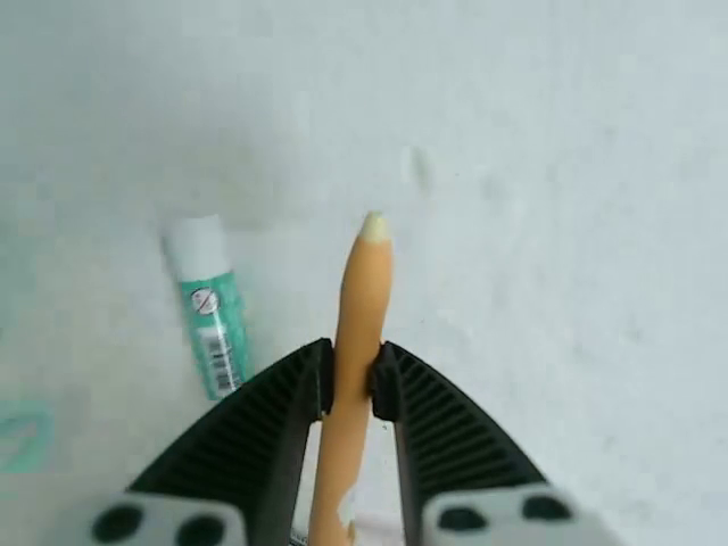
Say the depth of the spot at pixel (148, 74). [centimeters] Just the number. 17.1
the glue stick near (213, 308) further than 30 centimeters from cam nope
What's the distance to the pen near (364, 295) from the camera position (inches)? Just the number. 5.1
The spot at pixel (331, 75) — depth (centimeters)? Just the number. 16.9
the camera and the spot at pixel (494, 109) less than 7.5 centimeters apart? nope
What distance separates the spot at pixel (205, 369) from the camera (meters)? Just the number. 0.190
